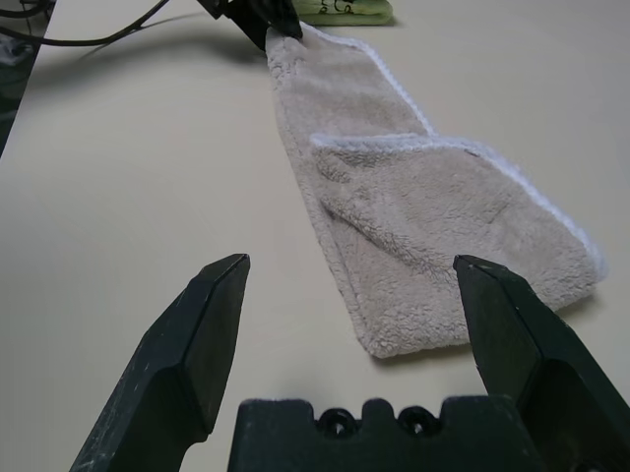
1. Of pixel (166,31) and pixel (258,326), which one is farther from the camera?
Pixel (166,31).
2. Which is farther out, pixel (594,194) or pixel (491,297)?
Pixel (594,194).
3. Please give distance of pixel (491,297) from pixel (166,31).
Roughly 17.6 in.
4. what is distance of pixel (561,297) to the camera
Roughly 7.6 in.
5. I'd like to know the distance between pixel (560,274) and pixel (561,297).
Roughly 0.5 in.
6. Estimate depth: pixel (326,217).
Roughly 9.2 in.
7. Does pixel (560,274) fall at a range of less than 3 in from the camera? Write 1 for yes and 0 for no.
0
